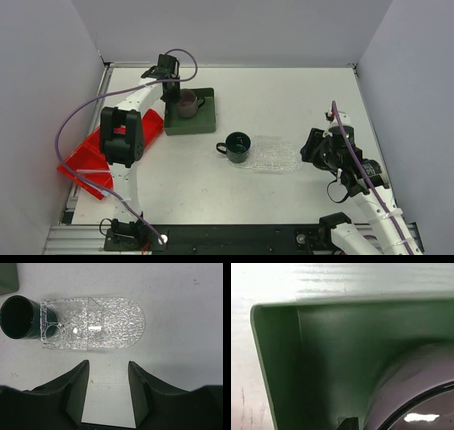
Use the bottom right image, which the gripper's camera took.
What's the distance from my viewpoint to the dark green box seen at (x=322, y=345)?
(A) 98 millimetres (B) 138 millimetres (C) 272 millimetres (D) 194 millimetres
D

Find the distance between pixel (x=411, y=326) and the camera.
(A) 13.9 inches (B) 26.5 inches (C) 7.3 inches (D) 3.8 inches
C

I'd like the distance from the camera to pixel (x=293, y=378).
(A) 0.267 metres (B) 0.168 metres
B

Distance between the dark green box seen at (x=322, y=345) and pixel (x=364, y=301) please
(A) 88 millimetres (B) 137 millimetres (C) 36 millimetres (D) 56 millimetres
C

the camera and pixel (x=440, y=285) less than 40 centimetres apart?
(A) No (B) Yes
B

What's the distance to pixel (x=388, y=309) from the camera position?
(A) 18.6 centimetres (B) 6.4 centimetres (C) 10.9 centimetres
A

